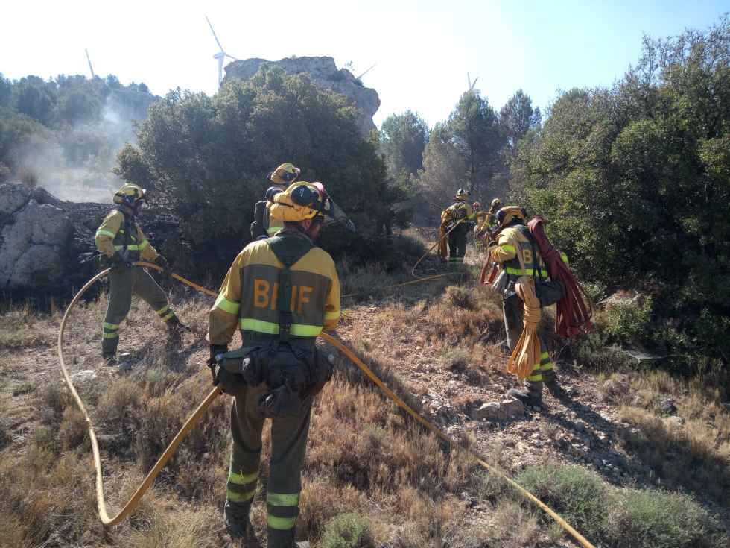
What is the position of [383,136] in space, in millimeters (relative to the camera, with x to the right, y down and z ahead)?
(1249, -9060, 28672)

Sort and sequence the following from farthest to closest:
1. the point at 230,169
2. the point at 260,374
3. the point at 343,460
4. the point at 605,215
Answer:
the point at 230,169, the point at 605,215, the point at 343,460, the point at 260,374

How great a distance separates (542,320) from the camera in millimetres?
7020

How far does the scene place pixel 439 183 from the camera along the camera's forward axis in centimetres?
2236

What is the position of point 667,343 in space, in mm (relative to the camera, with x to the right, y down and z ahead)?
(4369, 1000, 6293)

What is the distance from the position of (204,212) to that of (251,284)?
7797 millimetres

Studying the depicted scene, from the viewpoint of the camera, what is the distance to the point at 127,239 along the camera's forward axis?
5.84 meters

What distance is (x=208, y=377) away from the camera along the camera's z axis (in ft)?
15.9

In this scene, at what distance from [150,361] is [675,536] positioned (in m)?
5.46

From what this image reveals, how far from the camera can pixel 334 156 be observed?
34.6 ft

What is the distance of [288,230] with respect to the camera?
282 centimetres

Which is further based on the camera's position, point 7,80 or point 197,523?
point 7,80

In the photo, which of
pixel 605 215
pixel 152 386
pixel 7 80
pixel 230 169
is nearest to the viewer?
pixel 152 386

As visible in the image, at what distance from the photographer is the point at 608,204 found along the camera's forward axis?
7270 millimetres

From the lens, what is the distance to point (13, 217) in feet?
27.9

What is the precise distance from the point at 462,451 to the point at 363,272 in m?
5.89

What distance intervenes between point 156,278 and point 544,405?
7560 millimetres

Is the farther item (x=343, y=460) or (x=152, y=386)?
(x=152, y=386)

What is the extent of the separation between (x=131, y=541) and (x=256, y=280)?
72.8 inches

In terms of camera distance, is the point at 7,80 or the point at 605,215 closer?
the point at 605,215

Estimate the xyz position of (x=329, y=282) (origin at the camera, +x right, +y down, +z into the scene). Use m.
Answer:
(-0.23, 0.05, 2.78)

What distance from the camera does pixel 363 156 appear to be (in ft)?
35.8

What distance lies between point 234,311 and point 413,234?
13153mm
